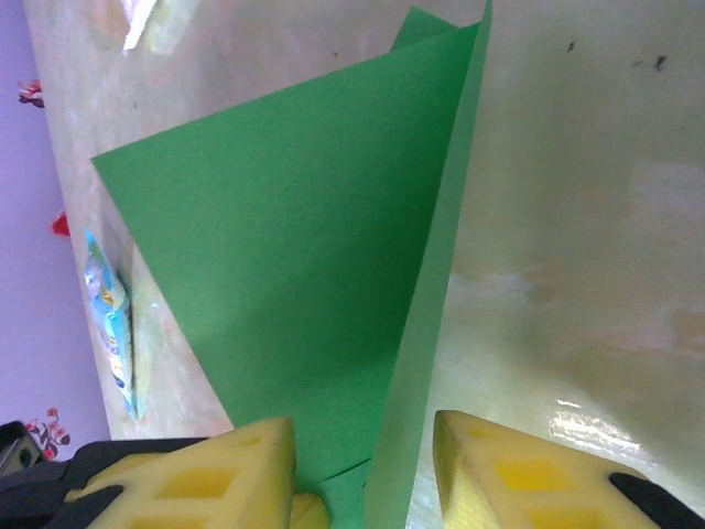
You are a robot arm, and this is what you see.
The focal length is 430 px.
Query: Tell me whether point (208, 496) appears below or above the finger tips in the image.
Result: below
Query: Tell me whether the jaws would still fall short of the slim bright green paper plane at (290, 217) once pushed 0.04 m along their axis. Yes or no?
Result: no
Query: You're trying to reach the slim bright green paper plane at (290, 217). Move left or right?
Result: left
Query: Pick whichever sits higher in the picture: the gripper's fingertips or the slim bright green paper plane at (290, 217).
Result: the slim bright green paper plane at (290, 217)
